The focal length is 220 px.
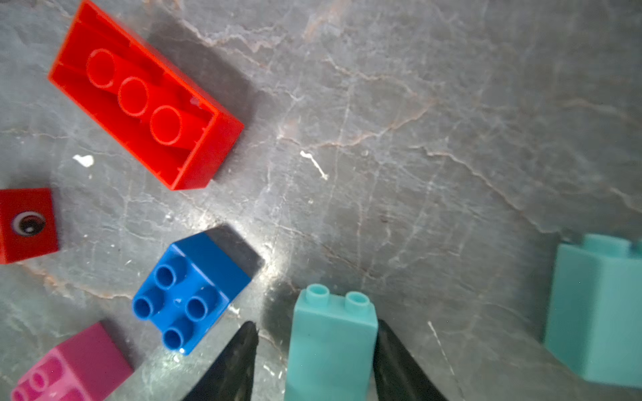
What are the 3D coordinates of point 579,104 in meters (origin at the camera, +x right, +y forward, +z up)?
(0.094, 0.079, 0.032)

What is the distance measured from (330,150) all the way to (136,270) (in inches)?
4.39

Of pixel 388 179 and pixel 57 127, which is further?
pixel 57 127

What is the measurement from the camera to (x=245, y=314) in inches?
4.17

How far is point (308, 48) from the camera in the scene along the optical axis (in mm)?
92

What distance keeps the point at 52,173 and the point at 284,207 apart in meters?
0.124

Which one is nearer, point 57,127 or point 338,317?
point 338,317

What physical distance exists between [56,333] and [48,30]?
0.486 ft

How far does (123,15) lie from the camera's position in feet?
0.338

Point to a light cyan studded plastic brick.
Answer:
[332, 350]

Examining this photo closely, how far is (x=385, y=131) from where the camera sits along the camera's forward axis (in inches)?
3.54

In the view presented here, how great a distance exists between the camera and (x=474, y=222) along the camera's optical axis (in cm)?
8.8

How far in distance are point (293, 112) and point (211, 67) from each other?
0.042m

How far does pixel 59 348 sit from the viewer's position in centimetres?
10.2

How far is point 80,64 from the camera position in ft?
0.286

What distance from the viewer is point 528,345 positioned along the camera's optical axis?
88mm

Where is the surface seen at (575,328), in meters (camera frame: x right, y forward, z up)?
(0.088, 0.075, -0.040)
